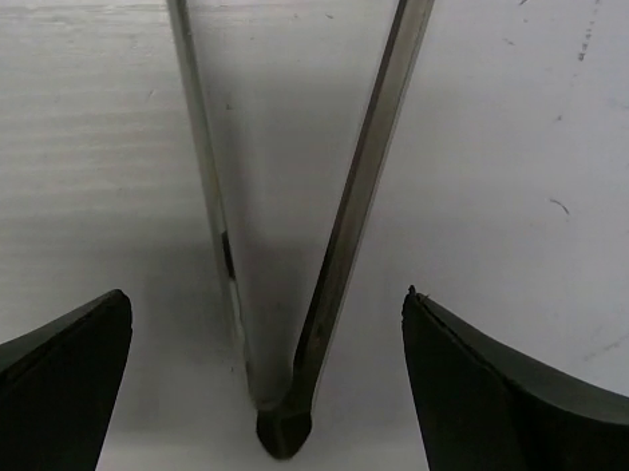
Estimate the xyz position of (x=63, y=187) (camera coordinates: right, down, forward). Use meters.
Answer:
(-0.074, -0.014, 0.150)

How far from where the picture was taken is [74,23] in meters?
0.14

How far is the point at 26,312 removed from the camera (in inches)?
6.31

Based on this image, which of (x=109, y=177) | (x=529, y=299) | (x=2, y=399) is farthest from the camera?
(x=529, y=299)

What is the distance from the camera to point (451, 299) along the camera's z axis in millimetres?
188

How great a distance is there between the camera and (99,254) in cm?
15.8

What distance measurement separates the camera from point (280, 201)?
0.16 metres

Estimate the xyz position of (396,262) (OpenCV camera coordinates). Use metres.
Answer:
(0.028, 0.009, 0.179)

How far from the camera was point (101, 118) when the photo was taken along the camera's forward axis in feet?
0.47

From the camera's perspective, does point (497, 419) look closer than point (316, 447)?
Yes

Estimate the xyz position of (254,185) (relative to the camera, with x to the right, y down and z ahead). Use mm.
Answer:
(-18, -15, 160)

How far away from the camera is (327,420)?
0.644 feet

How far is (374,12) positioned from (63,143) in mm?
96

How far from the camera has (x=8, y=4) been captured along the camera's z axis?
0.432 feet

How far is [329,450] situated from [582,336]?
0.351 ft

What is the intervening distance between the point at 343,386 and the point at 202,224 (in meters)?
0.08

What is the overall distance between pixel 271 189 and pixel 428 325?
0.07 meters

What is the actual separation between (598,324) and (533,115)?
0.09 m

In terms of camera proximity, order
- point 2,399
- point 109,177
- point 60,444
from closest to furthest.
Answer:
point 2,399 < point 60,444 < point 109,177

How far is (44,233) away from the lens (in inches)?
6.02

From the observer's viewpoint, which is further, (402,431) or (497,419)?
(402,431)

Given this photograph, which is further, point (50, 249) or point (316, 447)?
point (316, 447)
